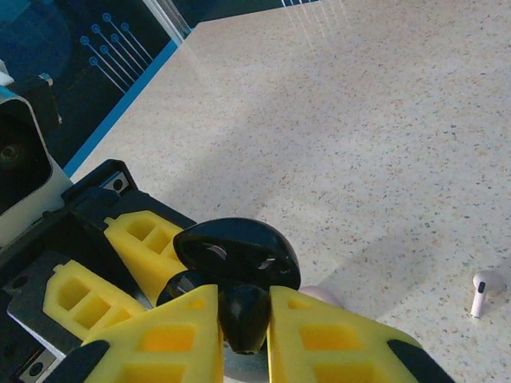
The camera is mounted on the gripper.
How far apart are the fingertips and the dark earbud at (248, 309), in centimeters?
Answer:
That's about 1.3 cm.
